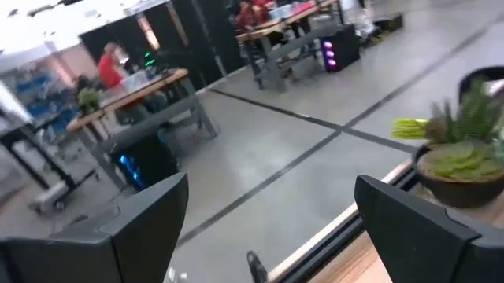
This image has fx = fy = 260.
How far the fingers are from the small green potted plant located at (461, 160)?
[a] 30 centimetres
[b] 45 centimetres
Answer: [a] 30 centimetres
